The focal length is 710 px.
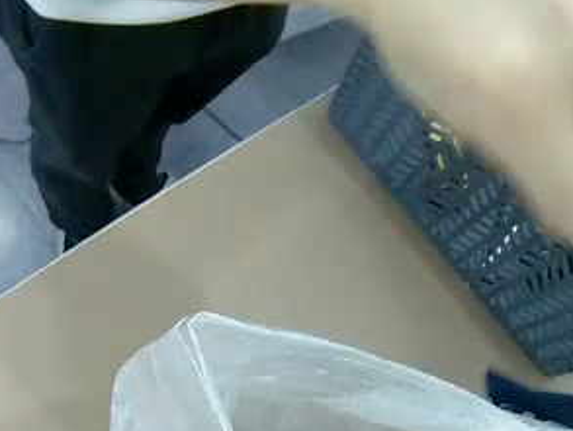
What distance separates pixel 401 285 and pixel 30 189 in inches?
41.28

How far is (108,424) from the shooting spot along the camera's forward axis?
40.4cm

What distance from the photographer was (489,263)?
1.589ft

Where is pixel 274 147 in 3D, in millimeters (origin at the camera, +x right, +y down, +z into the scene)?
(-8, -49, 507)

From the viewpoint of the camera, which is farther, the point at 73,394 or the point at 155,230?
the point at 155,230

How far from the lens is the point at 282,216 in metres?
0.49

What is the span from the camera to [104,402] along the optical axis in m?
0.41

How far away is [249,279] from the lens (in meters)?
0.47

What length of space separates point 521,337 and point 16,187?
1.12m

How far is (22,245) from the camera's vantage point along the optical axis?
1.31 m

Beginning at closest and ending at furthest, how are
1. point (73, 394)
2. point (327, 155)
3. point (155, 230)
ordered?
point (73, 394) < point (155, 230) < point (327, 155)

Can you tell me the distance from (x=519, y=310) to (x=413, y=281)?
3.15 inches

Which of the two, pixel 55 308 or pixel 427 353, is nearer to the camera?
pixel 55 308

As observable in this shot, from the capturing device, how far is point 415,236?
519 millimetres

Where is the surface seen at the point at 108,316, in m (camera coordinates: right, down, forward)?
(-0.111, 0.061, 0.428)

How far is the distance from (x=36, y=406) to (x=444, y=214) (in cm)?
30.1

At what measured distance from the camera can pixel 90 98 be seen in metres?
0.65

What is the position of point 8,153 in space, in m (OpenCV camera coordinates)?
(-0.563, -0.136, 1.370)

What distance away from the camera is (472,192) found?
1.487 ft

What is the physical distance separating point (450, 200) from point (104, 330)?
24.4 cm

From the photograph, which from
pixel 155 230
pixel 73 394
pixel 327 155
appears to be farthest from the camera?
pixel 327 155

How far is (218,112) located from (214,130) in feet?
0.15
